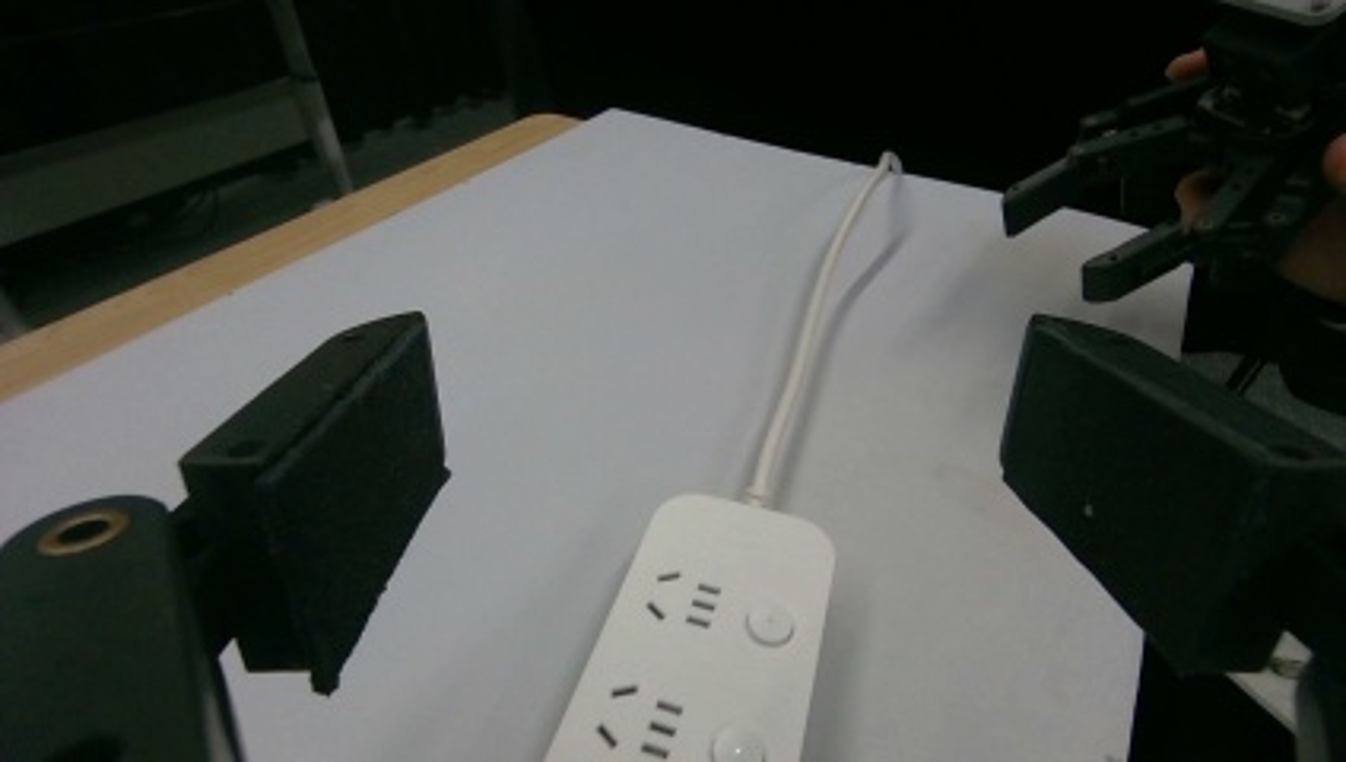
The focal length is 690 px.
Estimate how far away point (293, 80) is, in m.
1.63
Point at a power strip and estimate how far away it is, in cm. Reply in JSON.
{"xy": [693, 690], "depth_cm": 20.6}
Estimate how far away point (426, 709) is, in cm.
23.4
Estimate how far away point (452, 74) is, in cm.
248.8
